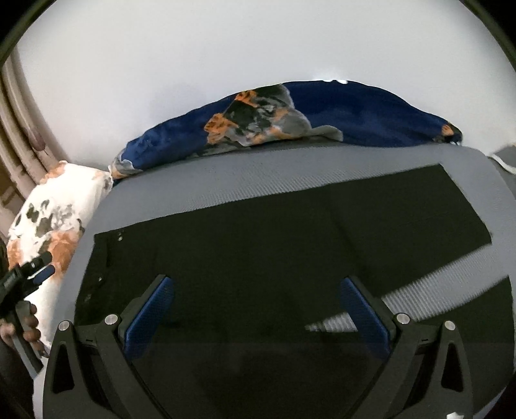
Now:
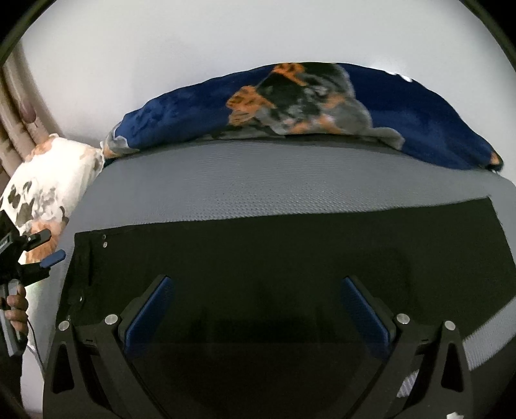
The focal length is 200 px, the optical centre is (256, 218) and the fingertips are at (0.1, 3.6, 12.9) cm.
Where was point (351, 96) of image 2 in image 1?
[291, 107]
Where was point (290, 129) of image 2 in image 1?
[252, 140]
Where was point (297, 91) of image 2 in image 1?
[252, 111]
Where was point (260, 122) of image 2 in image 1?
[230, 139]
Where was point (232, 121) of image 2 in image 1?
[209, 141]
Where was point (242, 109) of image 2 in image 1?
[215, 131]
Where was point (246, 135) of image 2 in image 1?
[222, 150]
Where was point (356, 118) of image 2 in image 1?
[298, 124]
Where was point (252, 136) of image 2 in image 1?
[226, 150]
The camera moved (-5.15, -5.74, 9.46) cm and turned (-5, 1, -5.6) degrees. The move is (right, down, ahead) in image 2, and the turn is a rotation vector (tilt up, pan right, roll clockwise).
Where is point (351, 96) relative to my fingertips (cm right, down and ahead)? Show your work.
Same point in image 1: (291, 107)
Lens distortion: too large to triangulate
Estimated depth ≈ 22.3 cm
Right of the camera ≈ 13.6 cm
Down from the camera ≈ -17.7 cm
Offset = (right, down, depth) − fingertips = (13.6, -17.7, 22.3) − (0.1, 3.6, 12.9) = (13.5, -21.3, 9.4) cm
Between the fingers? no
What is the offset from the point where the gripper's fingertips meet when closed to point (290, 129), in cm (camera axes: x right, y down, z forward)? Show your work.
Same point in image 1: (252, 140)
Lens distortion: too large to triangulate
Estimated depth ≈ 28.8 cm
Right of the camera ≈ 5.4 cm
Down from the camera ≈ -14.1 cm
Offset = (right, down, depth) − fingertips = (5.4, -14.1, 28.8) − (0.1, 3.6, 12.9) = (5.3, -17.7, 15.9) cm
Between the fingers? no
